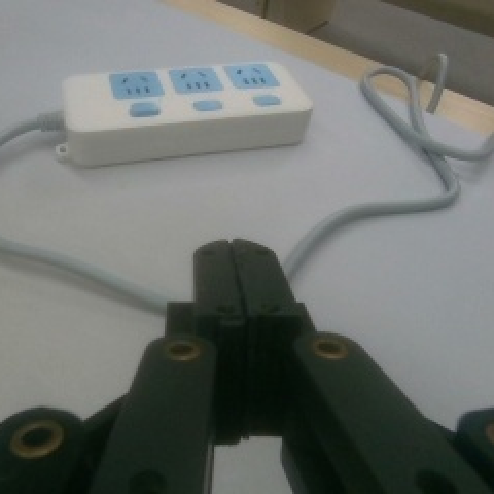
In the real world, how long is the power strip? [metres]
0.165
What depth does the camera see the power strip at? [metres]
0.285
